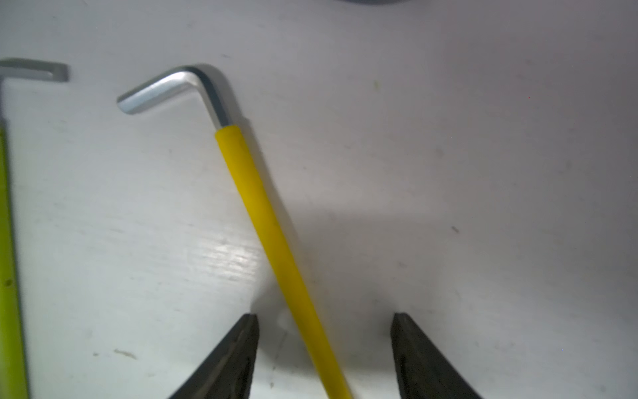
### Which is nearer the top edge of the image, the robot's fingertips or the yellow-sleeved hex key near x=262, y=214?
the yellow-sleeved hex key near x=262, y=214

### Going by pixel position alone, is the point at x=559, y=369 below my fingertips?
yes

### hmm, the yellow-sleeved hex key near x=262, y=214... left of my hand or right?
left

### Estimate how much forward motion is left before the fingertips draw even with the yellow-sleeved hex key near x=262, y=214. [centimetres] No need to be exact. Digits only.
1

